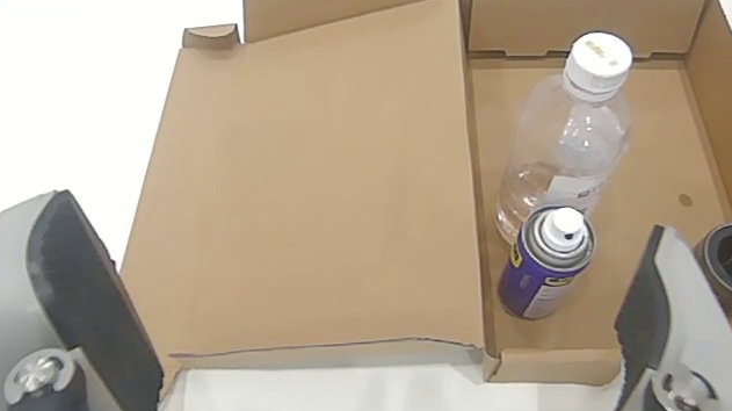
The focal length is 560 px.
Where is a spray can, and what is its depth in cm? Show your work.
Position in the image: (551, 250)
Edge pixels: (514, 243), (573, 279)
Span in pixels = sqrt((573 - 514)^2 + (279 - 243)^2) = 69 px
Physical span: about 3.9 cm
Depth = focal length * physical span / span in pixels = 560 * 3.9 / 69 = 31.7 cm
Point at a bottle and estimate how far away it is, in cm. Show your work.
Position in the image: (572, 135)
Edge pixels: (517, 127), (620, 155)
Span in pixels = sqrt((620 - 517)^2 + (155 - 127)^2) = 107 px
Physical span: about 5.9 cm
Depth = focal length * physical span / span in pixels = 560 * 5.9 / 107 = 30.9 cm
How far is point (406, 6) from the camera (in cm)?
48.2
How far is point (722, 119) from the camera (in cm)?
44.4
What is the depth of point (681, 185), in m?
0.442
